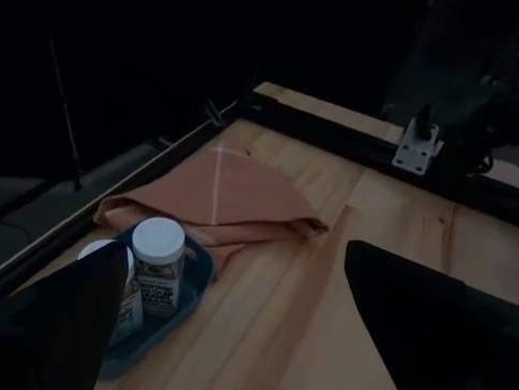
the move, not forward, that aims the claw at the blue tray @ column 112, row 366? Answer: Left: 90 mm, then down: 176 mm.
